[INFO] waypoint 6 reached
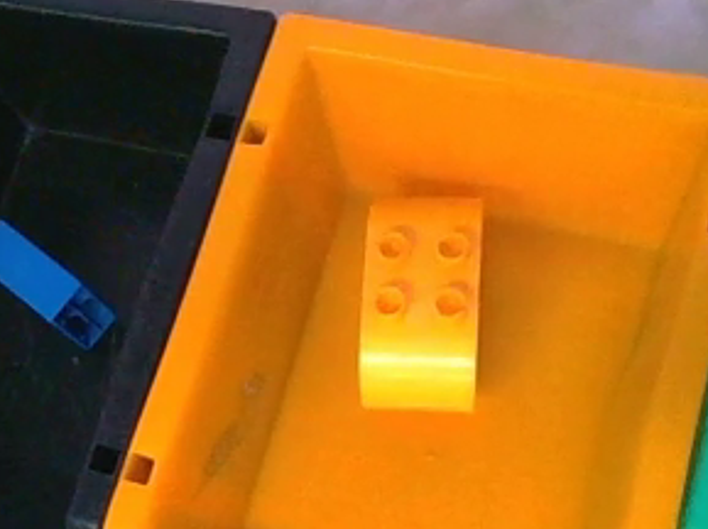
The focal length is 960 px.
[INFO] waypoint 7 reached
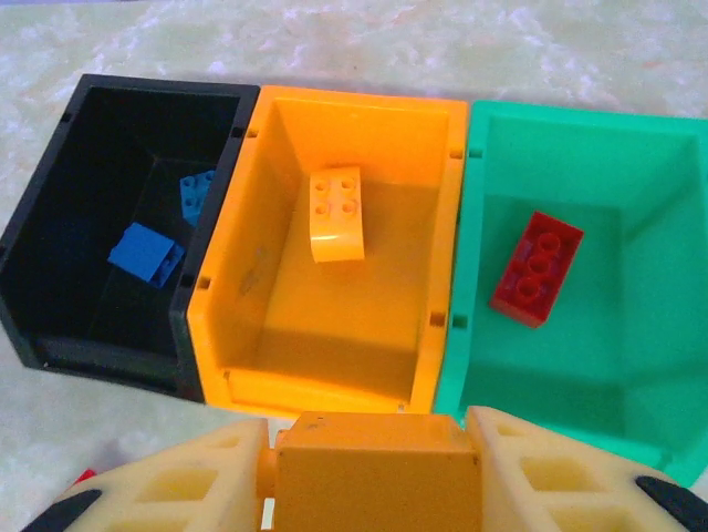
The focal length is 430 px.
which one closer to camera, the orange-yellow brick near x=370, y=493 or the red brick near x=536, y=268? orange-yellow brick
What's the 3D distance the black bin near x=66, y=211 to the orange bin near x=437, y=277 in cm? 22.8
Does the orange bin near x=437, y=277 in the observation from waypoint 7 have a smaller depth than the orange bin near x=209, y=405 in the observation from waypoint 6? Yep
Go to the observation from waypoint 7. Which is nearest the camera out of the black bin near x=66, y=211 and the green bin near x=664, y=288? green bin
